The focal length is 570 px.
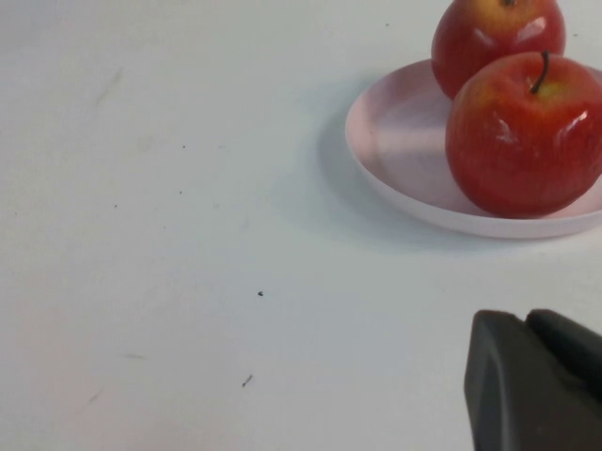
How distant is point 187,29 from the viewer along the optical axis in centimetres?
53.7

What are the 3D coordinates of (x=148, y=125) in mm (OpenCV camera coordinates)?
(-108, -82, 414)

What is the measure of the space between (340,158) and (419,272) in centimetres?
10.9

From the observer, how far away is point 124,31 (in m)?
0.544

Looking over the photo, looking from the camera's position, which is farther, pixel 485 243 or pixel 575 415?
pixel 485 243

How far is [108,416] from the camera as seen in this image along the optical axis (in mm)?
242

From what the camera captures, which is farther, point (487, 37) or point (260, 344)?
point (487, 37)

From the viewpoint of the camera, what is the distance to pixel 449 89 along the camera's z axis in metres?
0.366

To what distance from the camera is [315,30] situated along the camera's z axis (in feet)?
1.687

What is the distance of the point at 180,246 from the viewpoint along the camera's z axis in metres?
0.317

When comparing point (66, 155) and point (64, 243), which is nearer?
point (64, 243)

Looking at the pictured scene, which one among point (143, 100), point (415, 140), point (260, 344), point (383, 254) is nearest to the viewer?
point (260, 344)

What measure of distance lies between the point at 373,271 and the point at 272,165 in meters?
0.112

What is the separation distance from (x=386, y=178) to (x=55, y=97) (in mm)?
280

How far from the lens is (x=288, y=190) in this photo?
1.137 feet

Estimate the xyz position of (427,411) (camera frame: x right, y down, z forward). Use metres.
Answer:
(0.053, 0.070, 0.233)

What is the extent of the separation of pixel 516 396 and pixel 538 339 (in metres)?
0.022

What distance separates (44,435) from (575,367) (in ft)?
0.713

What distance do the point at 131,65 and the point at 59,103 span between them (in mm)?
74

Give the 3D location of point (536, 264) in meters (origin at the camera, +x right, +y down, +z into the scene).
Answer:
(0.120, 0.013, 0.288)

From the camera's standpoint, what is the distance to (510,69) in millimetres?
284

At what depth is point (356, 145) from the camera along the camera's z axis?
367 mm

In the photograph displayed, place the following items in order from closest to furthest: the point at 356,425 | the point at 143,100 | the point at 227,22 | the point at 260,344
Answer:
the point at 356,425 → the point at 260,344 → the point at 143,100 → the point at 227,22
